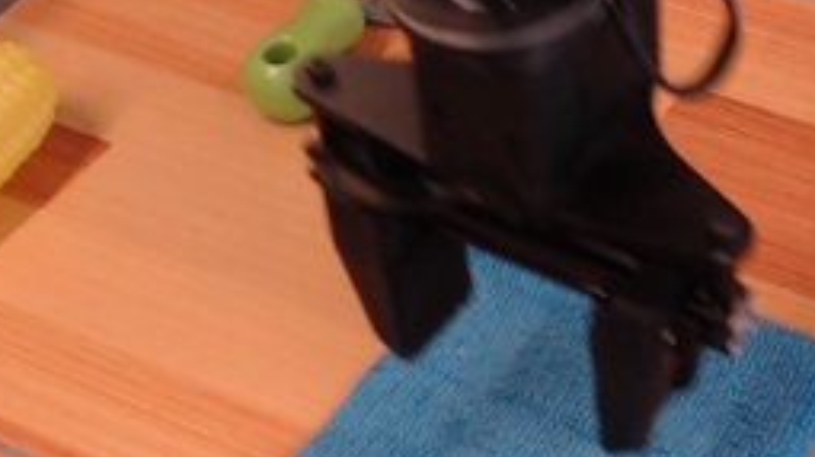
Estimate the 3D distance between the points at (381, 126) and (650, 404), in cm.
7.7
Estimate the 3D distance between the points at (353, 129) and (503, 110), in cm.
5.7
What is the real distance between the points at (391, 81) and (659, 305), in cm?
7.4
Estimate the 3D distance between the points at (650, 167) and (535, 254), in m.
0.033
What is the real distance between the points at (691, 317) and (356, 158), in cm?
7.8
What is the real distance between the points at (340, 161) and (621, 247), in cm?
6.2
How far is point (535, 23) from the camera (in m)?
0.334
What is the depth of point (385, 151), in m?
0.396
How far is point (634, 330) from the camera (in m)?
0.373
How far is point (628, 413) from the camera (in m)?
0.395
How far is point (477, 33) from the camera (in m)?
0.332
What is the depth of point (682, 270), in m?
0.371
